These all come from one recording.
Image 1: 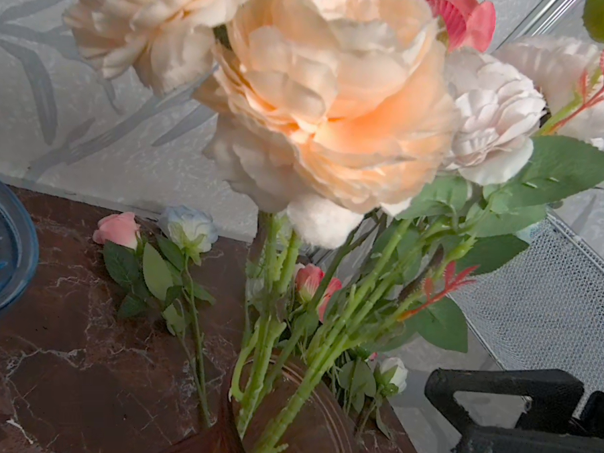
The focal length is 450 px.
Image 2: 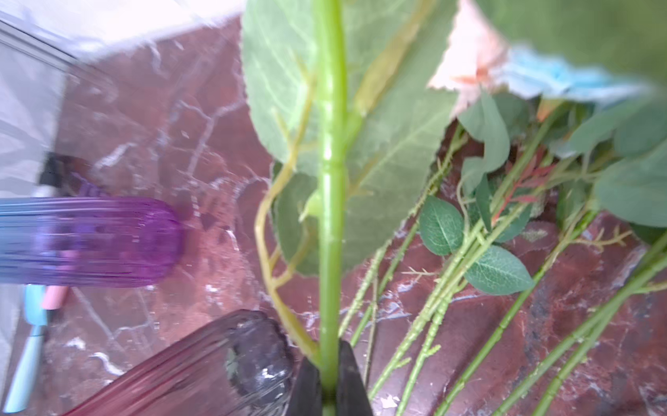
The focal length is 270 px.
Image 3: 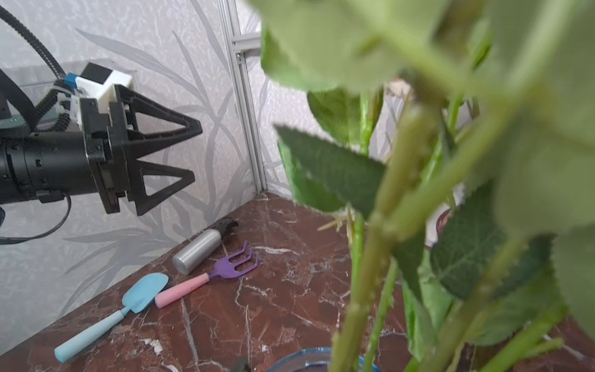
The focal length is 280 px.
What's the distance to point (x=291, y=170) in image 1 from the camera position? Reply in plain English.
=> The scene depth at point (x=291, y=170) in image 1 is 4.9 inches.
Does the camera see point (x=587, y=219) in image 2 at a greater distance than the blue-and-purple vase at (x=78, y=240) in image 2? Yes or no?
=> no
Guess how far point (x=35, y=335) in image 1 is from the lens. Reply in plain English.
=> The range from the camera to point (x=35, y=335) in image 1 is 16.1 inches.
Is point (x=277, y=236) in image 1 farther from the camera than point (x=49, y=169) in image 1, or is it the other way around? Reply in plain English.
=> Of the two, point (x=277, y=236) in image 1 and point (x=49, y=169) in image 1, the farther is point (x=49, y=169) in image 1.
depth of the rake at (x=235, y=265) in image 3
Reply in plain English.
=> The rake at (x=235, y=265) in image 3 is at a depth of 22.8 inches.
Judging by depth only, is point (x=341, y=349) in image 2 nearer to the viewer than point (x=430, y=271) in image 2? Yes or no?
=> yes
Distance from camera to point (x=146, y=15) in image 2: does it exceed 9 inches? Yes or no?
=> yes
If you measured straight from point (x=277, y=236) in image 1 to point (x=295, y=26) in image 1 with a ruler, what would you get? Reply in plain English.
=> Point (x=277, y=236) in image 1 and point (x=295, y=26) in image 1 are 3.4 inches apart.
